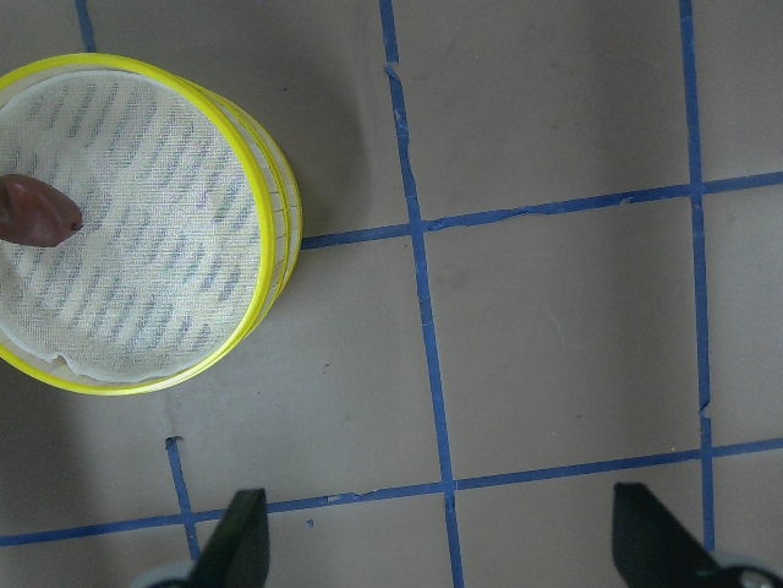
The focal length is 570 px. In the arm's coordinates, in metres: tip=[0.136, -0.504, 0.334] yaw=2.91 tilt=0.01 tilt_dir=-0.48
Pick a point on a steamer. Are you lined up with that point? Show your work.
Steamer: pixel (264, 161)
Spot straight below the gripper: (412, 318)
Offset right in the picture ≈ -0.101 m
Offset up in the picture ≈ 0.124 m
Picture right, in the arm's axes = (cos(yaw), sin(yaw)) = (cos(2.91), sin(2.91)) = (-0.973, 0.230)
Picture up, in the arm's axes = (-sin(yaw), cos(yaw)) = (-0.230, -0.973)
Move = offset right × picture right + offset up × picture up = -0.101 × (-0.973, 0.230) + 0.124 × (-0.230, -0.973) = (0.070, -0.144) m
Goal = tip + move = (0.136, -0.504) + (0.070, -0.144) = (0.206, -0.648) m
Distance to move = √(0.070² + (-0.144)²) = 0.160 m
Lined up (within 0.02 m)? 0.160 ≥ 0.02, so no
